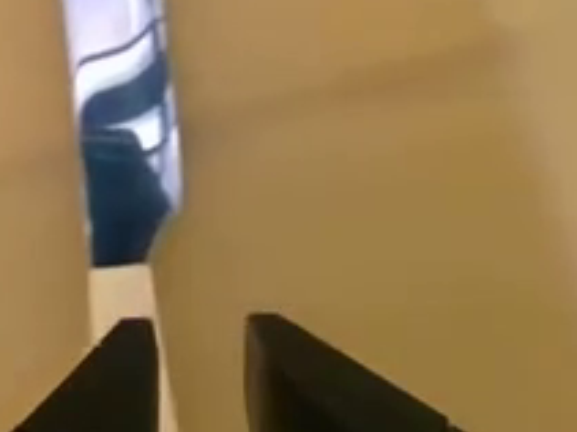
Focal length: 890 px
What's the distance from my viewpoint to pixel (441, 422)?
Close to 8.1 centimeters.
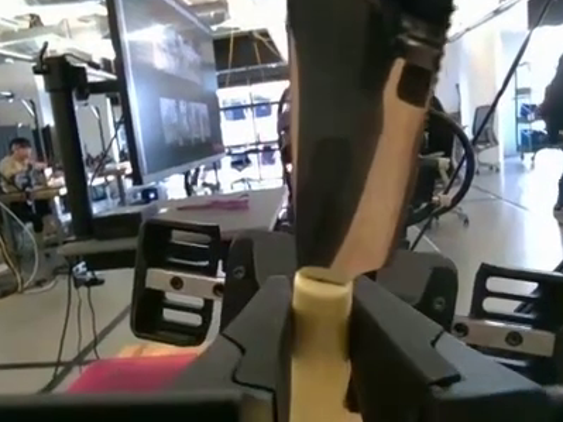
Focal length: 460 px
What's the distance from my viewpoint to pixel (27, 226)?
Close to 408.3 centimeters.
